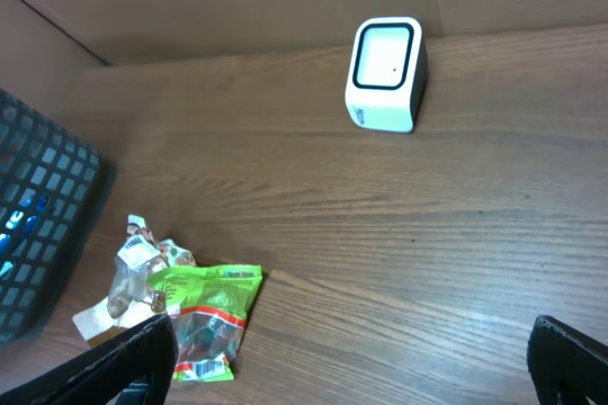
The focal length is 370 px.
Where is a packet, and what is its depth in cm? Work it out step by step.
Pixel: (209, 291)
Opposite edges: (204, 268), (208, 380)
Span in the image = √((208 − 204)² + (380 − 268)²) = 112 px
Physical span ≈ 13.8 cm
Depth = focal length × physical span ÷ span in the image = 370 × 13.8 ÷ 112 = 45.6 cm
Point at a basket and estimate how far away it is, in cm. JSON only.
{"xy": [46, 170], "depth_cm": 56.8}
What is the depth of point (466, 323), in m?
0.38
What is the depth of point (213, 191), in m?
0.58
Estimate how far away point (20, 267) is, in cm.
55.6
